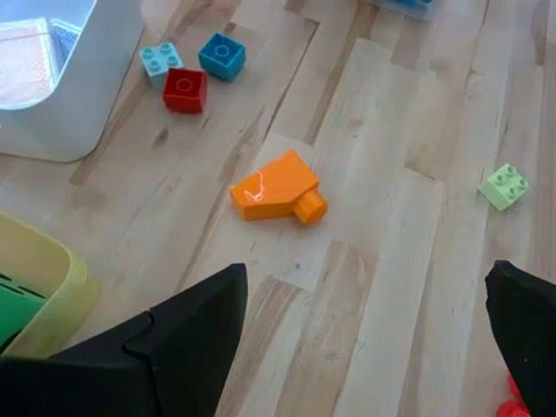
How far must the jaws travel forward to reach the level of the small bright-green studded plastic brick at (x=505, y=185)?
23.9 cm.
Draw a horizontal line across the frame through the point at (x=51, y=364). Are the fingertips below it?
No.
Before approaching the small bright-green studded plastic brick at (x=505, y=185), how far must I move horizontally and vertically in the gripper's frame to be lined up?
15.2 cm right, 4.0 cm down.
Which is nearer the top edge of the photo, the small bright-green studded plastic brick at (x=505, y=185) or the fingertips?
The small bright-green studded plastic brick at (x=505, y=185).
